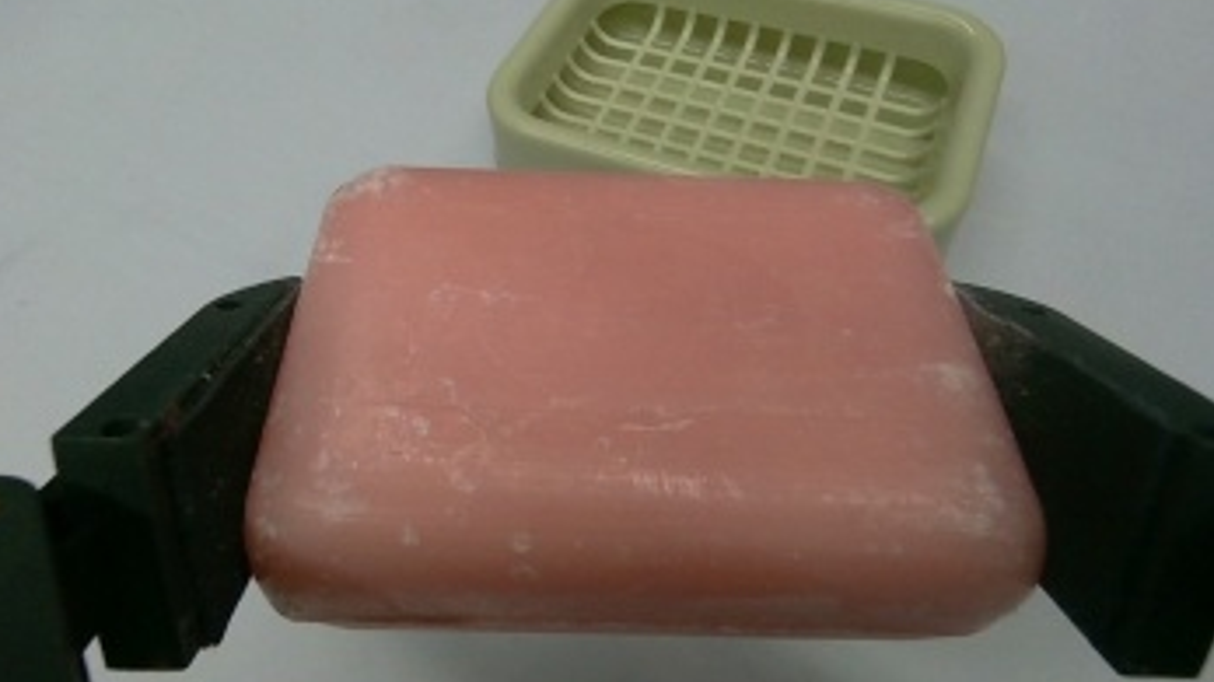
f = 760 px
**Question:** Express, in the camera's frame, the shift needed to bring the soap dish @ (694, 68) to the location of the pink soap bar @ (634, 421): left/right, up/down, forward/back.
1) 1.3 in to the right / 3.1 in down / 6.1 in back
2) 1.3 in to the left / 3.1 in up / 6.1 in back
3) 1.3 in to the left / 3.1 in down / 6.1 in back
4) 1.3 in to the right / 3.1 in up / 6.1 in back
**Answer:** 3) 1.3 in to the left / 3.1 in down / 6.1 in back

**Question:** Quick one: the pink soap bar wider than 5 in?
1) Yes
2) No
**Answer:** 2) No

